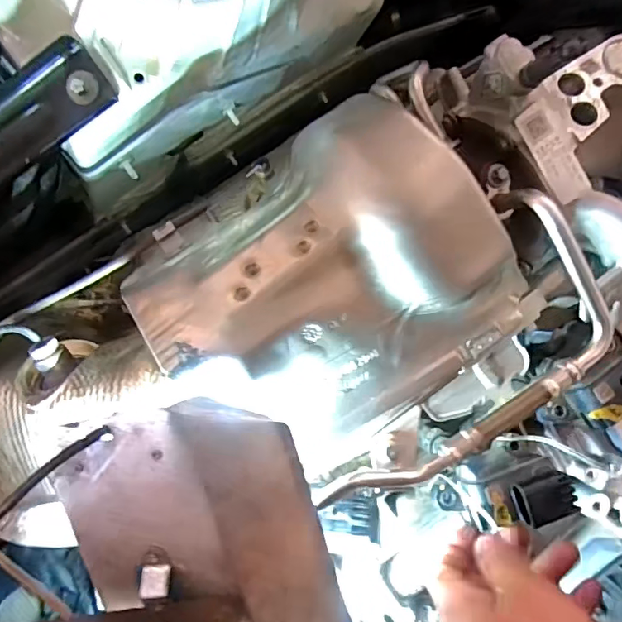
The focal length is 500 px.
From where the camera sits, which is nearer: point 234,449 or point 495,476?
point 234,449

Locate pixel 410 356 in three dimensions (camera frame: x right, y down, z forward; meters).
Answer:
(0.057, 0.026, 0.290)

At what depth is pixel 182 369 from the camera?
277mm

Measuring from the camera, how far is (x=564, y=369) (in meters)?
0.279

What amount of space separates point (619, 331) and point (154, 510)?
0.312 metres

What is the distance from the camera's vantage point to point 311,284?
27.7 cm

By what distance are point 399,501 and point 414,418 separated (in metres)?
0.109

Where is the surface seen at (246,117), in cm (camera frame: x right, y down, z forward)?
(-6.4, -19.2, 50.0)

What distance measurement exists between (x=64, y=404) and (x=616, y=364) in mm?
343

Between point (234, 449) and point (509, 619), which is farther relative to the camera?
point (234, 449)

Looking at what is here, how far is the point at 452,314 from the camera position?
287 mm

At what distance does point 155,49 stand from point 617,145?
31.0 cm

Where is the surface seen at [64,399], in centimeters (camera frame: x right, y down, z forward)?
(-15.3, 5.5, 31.3)

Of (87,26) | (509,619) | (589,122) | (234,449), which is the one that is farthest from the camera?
(87,26)

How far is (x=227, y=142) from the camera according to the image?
542mm

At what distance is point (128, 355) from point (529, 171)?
262 mm

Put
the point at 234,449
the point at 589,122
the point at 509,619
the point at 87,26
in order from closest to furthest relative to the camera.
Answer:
1. the point at 509,619
2. the point at 234,449
3. the point at 589,122
4. the point at 87,26

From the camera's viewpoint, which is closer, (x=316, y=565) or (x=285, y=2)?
(x=316, y=565)

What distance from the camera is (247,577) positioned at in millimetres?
261

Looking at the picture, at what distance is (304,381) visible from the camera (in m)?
0.283

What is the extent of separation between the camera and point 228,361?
274mm

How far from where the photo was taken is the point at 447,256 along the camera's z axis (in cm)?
27.4

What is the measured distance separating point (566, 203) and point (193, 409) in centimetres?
23.7
